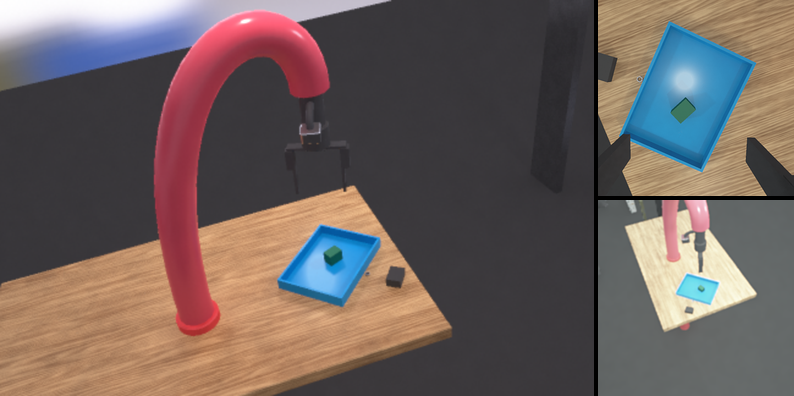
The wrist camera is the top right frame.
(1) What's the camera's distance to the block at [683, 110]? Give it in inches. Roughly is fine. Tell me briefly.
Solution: Somewhere near 13 inches.
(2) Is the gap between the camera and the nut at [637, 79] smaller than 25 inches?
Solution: yes
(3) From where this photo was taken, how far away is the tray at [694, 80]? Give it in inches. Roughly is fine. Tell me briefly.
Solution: The camera is 13 inches from the tray at [694, 80].
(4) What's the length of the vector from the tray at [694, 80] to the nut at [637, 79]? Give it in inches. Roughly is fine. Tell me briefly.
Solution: It's about 4 inches.
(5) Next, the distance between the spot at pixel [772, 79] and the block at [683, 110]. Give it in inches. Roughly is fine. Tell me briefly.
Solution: Close to 6 inches.
